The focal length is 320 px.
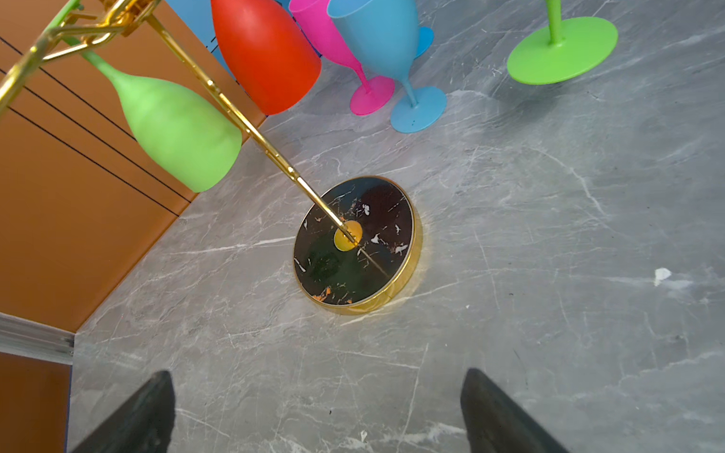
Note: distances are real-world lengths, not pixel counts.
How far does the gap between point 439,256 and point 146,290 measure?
508 mm

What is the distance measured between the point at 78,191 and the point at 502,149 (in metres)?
0.672

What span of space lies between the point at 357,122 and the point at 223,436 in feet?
1.349

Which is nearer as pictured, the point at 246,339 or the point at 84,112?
the point at 246,339

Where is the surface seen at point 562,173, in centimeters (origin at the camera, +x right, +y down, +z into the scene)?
(17.8, -4.6, 31.6)

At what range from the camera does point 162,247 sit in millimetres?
575

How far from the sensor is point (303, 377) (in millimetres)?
334

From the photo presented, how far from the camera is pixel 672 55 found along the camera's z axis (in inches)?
12.70

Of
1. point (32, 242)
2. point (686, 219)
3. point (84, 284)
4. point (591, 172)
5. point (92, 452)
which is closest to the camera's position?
point (92, 452)

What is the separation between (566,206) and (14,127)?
72.8 centimetres

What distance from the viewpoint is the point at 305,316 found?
367mm

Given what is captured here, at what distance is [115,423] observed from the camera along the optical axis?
0.218ft

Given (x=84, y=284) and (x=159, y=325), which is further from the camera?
(x=84, y=284)

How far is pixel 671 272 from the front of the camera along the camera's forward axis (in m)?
0.256

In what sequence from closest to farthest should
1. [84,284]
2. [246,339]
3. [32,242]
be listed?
[246,339], [32,242], [84,284]

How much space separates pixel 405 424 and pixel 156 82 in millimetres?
349

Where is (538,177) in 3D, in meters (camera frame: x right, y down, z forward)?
(0.162, -0.044, 0.324)

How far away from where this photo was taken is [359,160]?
44.2cm

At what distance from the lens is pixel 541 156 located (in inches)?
13.08

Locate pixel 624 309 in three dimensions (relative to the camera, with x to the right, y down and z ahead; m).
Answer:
(0.180, 0.053, 0.256)

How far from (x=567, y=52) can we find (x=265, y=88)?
25.5 centimetres

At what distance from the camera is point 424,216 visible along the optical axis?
14.09 inches

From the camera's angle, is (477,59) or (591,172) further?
(477,59)
